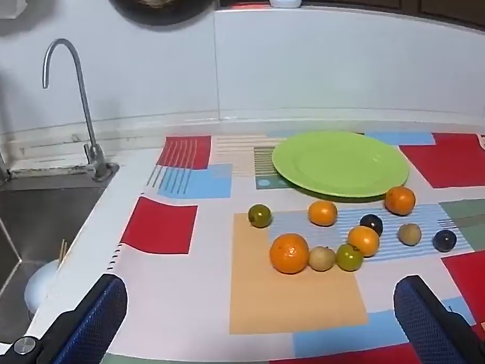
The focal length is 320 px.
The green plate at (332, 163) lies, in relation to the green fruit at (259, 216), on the right side of it in the image.
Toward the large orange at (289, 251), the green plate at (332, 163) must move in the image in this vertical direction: down.
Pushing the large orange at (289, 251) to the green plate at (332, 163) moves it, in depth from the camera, farther
